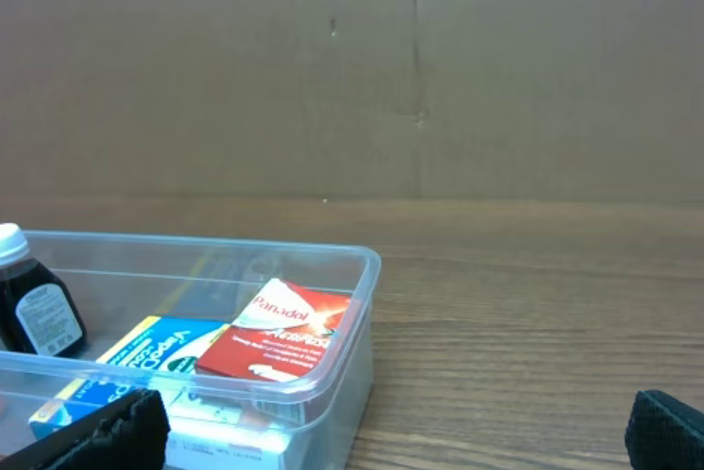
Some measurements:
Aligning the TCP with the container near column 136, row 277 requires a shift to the left.
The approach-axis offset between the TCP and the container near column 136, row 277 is 0.26 metres.
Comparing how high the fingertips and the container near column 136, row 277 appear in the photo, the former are lower.
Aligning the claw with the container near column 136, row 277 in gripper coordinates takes 0.20 metres to the left and 0.11 metres down.
